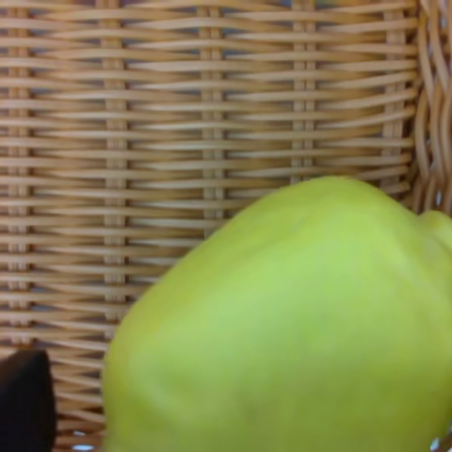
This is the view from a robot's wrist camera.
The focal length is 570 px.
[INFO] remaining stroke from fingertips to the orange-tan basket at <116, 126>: 0.053 m
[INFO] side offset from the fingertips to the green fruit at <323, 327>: 0.009 m to the right
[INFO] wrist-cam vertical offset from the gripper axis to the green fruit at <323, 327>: 0.020 m up
